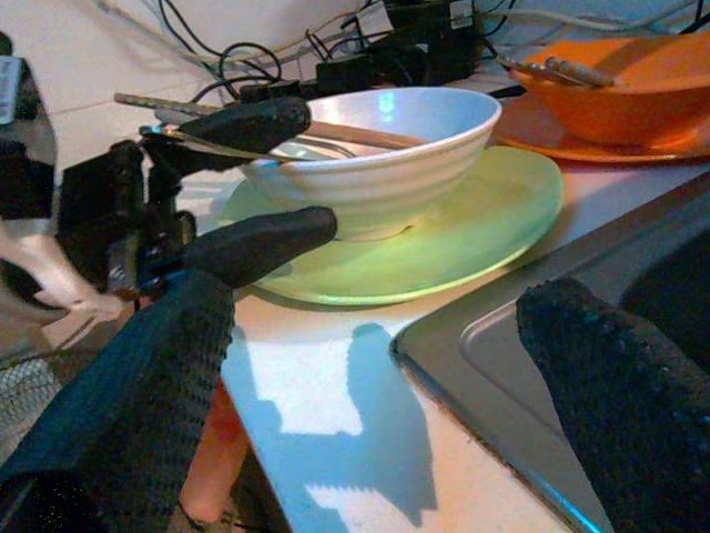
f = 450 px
camera-to-point (19, 179) distance ... 14.6cm.
closest to lens, point (663, 394) or point (95, 315) ... Point (663, 394).
point (600, 217) camera range ... 26.1cm.
point (422, 171) distance from viewpoint ... 20.7cm.
point (698, 22) distance from viewpoint ... 41.6cm.
